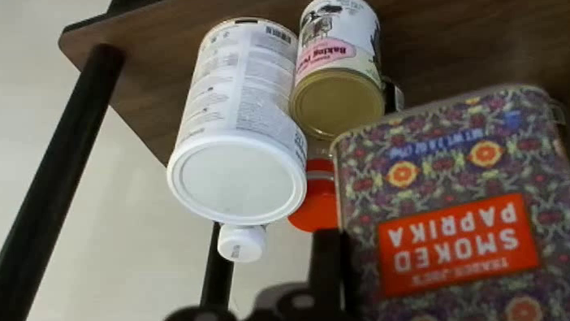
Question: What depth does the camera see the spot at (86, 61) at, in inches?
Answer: approx. 21.6 in

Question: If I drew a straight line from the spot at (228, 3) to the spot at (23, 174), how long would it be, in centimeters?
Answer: approx. 82.8 cm

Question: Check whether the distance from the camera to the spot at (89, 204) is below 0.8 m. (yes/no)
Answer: no

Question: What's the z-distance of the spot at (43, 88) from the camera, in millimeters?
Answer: approx. 1368 mm

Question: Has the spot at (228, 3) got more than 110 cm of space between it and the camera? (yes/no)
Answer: no

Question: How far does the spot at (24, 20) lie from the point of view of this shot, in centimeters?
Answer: approx. 161.1 cm

